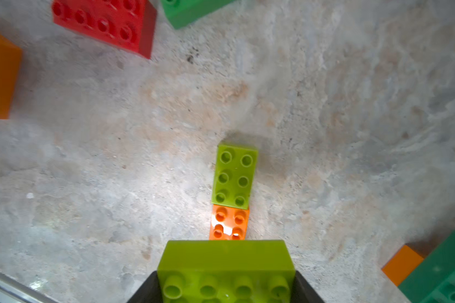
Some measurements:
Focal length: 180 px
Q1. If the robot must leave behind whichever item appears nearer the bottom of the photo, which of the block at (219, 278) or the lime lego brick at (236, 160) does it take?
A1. The lime lego brick.

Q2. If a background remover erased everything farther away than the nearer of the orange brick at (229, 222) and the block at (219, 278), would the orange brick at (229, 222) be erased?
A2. Yes.

